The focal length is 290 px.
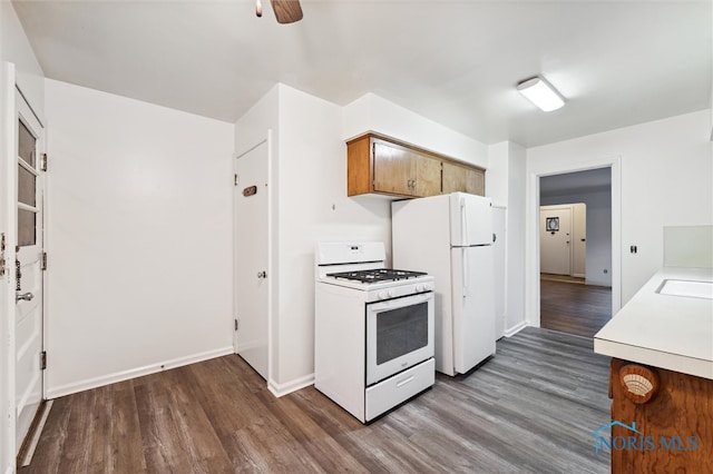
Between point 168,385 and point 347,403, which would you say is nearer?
point 347,403

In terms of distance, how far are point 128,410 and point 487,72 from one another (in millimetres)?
3601

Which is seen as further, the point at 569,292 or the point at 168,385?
the point at 569,292

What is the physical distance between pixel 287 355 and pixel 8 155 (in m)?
2.00

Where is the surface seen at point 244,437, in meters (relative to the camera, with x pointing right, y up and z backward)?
(-0.70, -1.25, -1.83)

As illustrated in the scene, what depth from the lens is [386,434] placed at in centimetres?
185

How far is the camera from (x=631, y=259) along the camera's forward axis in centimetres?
332

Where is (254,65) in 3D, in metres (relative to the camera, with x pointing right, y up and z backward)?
(-0.73, 1.23, -2.10)

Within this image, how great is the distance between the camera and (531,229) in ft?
13.4

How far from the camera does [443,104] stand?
2.74 meters

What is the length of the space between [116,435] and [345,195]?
2365 millimetres

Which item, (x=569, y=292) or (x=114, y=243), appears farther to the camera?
(x=569, y=292)

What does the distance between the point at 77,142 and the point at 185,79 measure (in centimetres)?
102

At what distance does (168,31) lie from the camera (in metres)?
1.75

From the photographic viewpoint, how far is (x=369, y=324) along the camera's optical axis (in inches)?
77.6

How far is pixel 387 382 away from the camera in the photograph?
6.73 ft

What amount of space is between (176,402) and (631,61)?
4127mm

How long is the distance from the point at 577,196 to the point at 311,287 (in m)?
8.48

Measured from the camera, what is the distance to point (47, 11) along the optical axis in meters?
1.60

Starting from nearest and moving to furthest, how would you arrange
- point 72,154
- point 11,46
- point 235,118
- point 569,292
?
point 11,46 → point 72,154 → point 235,118 → point 569,292

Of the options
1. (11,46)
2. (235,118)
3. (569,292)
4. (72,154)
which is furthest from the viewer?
(569,292)

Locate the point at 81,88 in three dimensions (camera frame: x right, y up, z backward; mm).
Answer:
(-2206, 1195, -2363)

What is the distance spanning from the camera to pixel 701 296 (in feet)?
5.13
